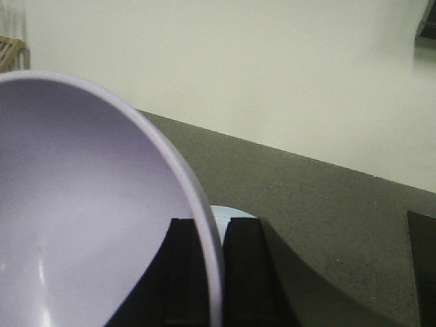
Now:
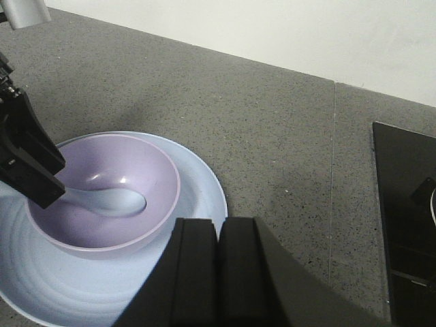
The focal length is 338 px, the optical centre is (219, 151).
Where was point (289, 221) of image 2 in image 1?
[340, 282]
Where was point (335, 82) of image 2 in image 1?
[374, 177]
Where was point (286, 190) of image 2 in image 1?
[337, 259]
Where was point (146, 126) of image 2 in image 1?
[227, 203]
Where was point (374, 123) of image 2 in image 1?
[408, 211]
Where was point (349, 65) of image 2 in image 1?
[385, 163]
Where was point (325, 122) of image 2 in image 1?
[367, 209]
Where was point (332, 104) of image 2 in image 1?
[373, 194]
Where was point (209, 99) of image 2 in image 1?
[272, 185]
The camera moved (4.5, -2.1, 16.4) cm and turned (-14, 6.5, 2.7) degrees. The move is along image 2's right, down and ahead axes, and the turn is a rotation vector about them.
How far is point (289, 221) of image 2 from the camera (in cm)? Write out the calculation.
In image 1: (340, 282)
Lens distortion: small
Corrected for the turn = (340, 282) rotated by (14, -6.5, -2.7) degrees = (296, 187)
Shift in y = 187 − 221 = -34 px
Pixels from centre = 187 − 151 = 36 px
Depth = (focal length × move down − pixels from centre × move ahead) / shift = (338 × (-2.1) − 36 × 16.4) / (-34) = (-709.8 − 590.4) / (-34) = -1300.2 / (-34) = 38.2 cm
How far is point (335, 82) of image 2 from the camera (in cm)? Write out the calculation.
In image 1: (374, 177)
Lens distortion: small
Corrected for the turn = (374, 177) rotated by (14, -6.5, -2.7) degrees = (330, 88)
Shift in y = 88 − 82 = 6 px, too small to triangulate
Depth by eye ≈ 61.0 cm
